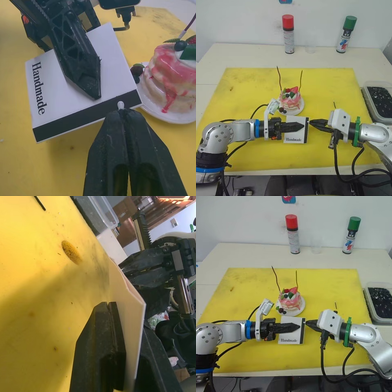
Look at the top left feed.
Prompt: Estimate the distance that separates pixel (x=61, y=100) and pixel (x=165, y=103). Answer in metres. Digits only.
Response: 0.132

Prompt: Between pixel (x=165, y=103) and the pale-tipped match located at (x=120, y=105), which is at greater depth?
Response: pixel (x=165, y=103)

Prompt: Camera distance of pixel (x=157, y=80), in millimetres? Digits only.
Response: 194

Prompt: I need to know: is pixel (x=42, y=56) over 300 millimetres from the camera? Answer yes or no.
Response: No.

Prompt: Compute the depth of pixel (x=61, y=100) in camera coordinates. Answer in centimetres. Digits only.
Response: 12.5

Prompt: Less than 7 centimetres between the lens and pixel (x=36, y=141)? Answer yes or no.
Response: No.

